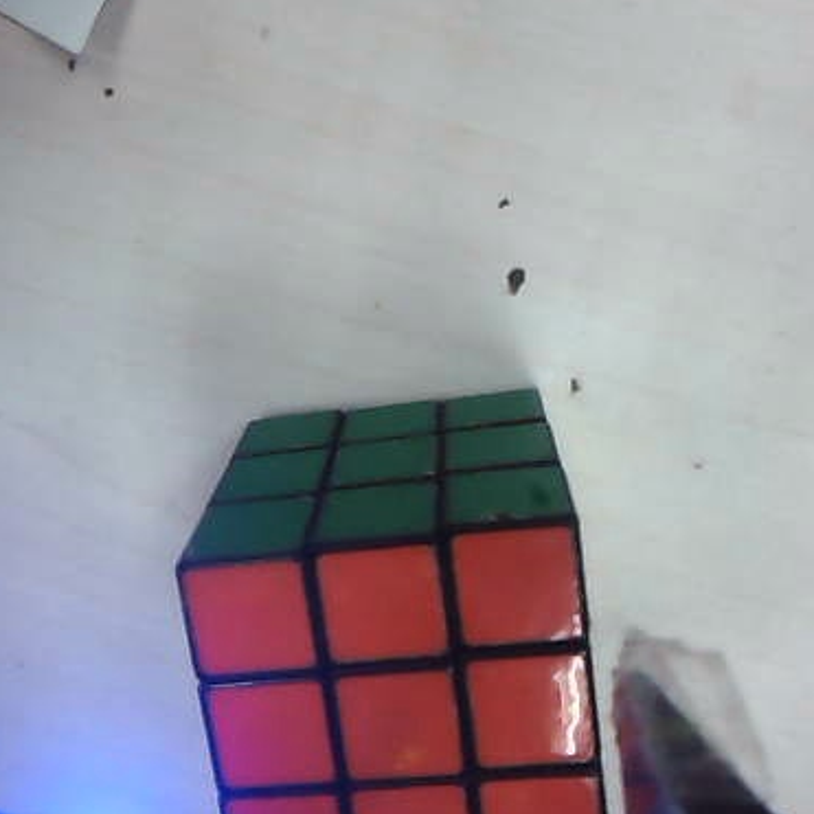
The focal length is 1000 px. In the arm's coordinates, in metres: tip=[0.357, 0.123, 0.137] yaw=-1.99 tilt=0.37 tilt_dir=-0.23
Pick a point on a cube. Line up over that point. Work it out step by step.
Cube: at (382, 571)
Spot straight below the gripper: (379, 418)
Offset right in the picture ~ 0.004 m
Offset up in the picture ~ -0.010 m
Picture right, in the arm's axes = (cos(yaw), sin(yaw)) = (cos(-1.99), sin(-1.99)) = (-0.407, -0.913)
Picture up, in the arm's axes = (-sin(yaw), cos(yaw)) = (0.913, -0.407)
Move = offset right * picture right + offset up * picture up = 0.004 * (-0.407, -0.913) + (-0.010) * (0.913, -0.407) = (-0.011, 0.000) m
Goal = tip + move = (0.357, 0.123) + (-0.011, 0.000) = (0.346, 0.123) m
Distance to move = sqrt((-0.011)**2 + 0.000**2) = 0.011 m
Lined up to begin with (within 0.02 m)? 0.011 < 0.02, so yes
